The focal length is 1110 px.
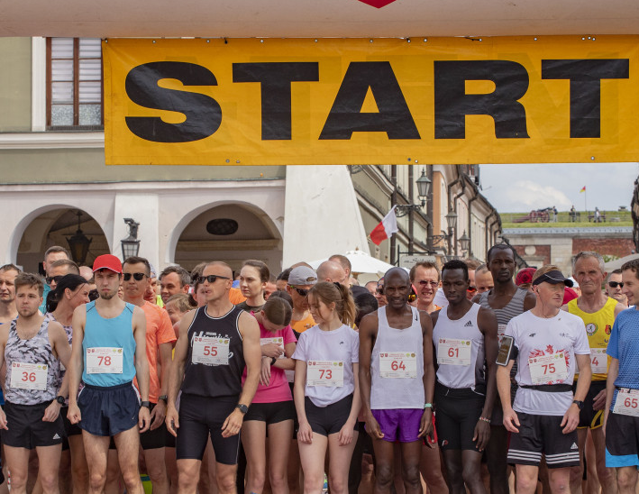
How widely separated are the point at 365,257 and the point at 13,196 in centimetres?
807

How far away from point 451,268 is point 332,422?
4.55ft

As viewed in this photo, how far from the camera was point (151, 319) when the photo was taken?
813 cm

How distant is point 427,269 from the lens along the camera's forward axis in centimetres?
856

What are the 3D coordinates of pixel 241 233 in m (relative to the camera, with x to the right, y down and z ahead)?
(-1.84, -0.33, 26.26)

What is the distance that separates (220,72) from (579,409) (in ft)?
11.2

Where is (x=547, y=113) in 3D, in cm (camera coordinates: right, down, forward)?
(131, -77, 648)

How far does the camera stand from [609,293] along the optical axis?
35.2ft

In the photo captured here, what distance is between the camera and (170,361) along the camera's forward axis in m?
8.13

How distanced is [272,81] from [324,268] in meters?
2.61

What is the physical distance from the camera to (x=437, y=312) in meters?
8.16

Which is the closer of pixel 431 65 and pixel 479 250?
pixel 431 65

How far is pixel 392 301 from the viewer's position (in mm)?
7855

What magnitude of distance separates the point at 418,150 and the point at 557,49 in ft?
3.18

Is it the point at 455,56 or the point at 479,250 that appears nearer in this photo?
the point at 455,56

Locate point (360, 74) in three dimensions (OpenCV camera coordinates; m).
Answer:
(0.23, -1.00, 6.45)

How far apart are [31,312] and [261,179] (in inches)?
575

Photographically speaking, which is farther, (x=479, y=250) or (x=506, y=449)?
(x=479, y=250)

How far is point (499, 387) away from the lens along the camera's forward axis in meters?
7.70

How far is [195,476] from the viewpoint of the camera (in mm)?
7716

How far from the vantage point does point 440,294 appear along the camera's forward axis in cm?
1175

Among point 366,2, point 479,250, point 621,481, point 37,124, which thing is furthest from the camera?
point 479,250

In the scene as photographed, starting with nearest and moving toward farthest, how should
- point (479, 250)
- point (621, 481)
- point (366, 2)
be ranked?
point (366, 2), point (621, 481), point (479, 250)
